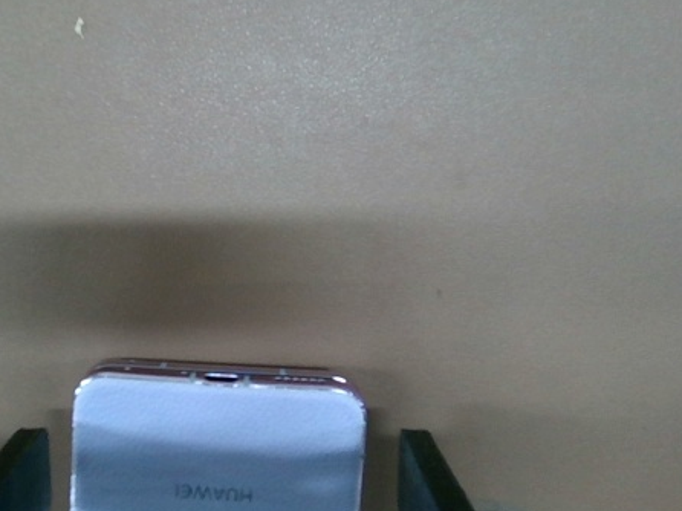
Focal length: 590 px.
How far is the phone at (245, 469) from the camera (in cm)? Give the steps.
Physical span ≈ 7.3 cm
Edges: (72, 469), (361, 469)
Apparent span = 361 - 72 = 289 px
Distance = focal length · physical span / apparent span = 590 · 7.3 / 289 = 14.9 cm
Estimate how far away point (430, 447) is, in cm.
13.8
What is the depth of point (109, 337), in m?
0.16
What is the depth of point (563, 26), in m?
0.16
